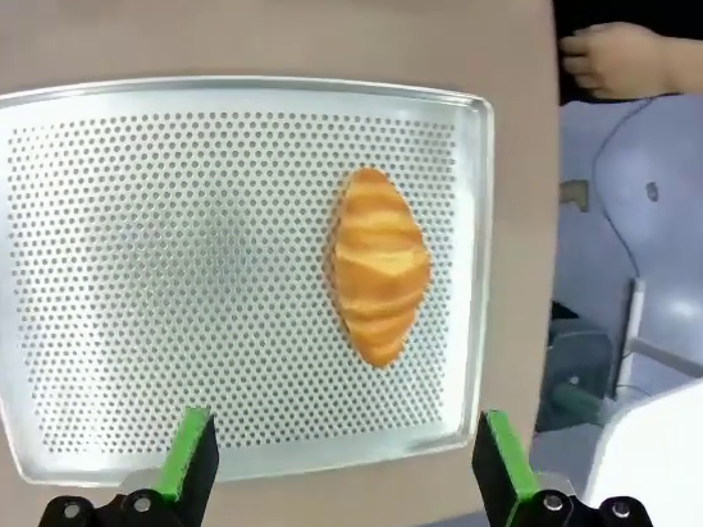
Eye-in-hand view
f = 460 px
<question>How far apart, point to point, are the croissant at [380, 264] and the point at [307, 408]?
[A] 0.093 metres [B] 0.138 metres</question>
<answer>B</answer>
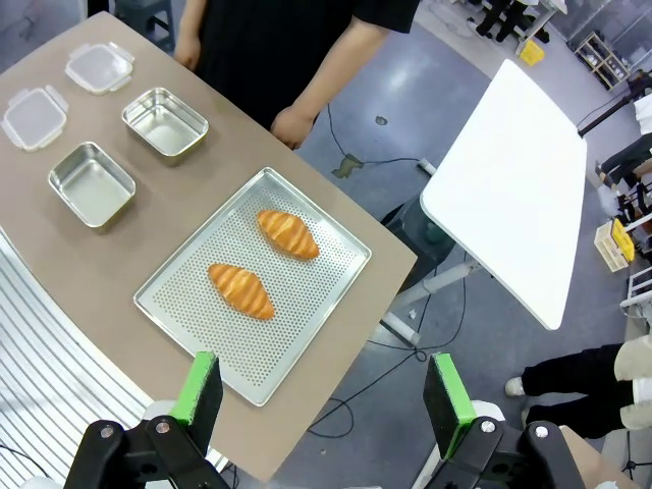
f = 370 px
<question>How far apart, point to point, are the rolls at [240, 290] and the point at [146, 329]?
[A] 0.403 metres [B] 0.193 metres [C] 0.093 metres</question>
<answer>B</answer>
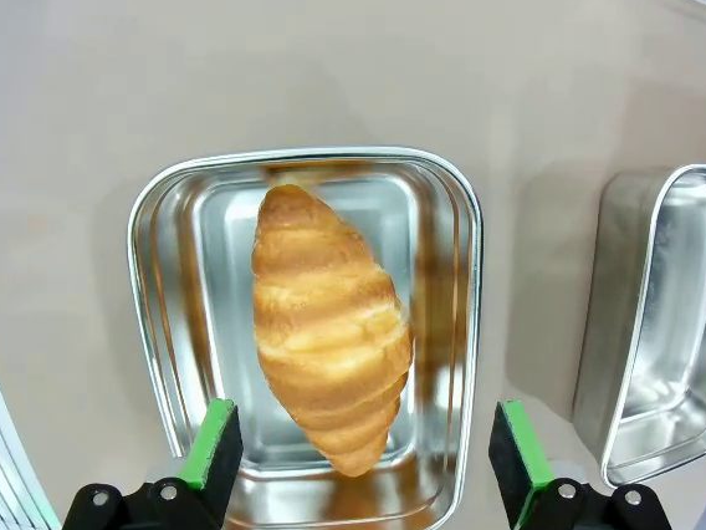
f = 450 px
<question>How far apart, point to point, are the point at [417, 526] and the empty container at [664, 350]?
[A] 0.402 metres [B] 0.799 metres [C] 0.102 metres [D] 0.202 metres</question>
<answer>D</answer>
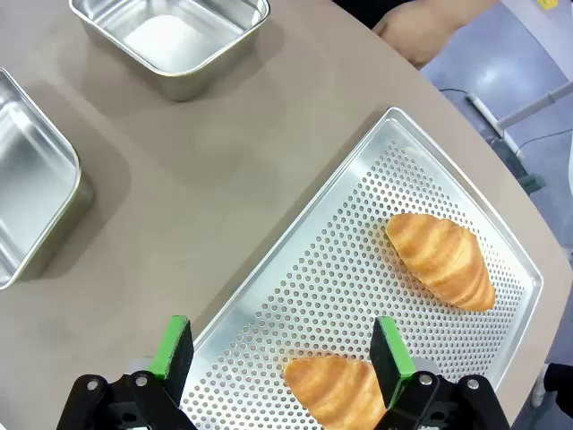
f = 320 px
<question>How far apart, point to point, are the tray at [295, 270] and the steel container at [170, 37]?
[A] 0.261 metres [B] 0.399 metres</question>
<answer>A</answer>
